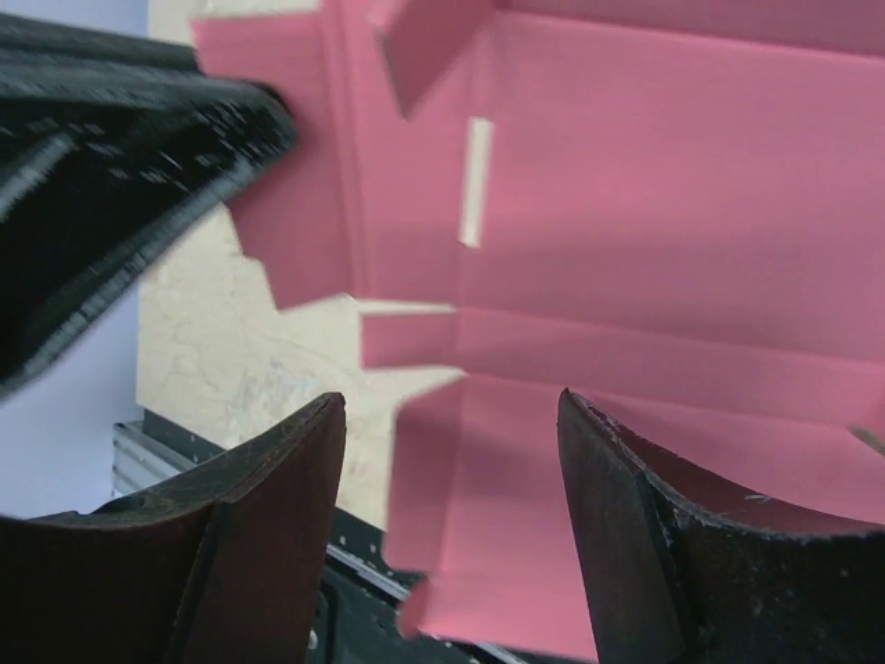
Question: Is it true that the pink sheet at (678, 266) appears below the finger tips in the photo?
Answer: No.

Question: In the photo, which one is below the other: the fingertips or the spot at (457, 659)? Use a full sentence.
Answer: In the photo, the spot at (457, 659) is below the fingertips.

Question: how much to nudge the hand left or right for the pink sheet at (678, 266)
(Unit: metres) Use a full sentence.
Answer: The arm's lateral step to align the jaws with the pink sheet at (678, 266) is 0.056 metres right.

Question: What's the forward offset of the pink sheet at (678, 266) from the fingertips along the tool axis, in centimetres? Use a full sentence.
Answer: The axial distance from the jaws to the pink sheet at (678, 266) is 1.6 centimetres.

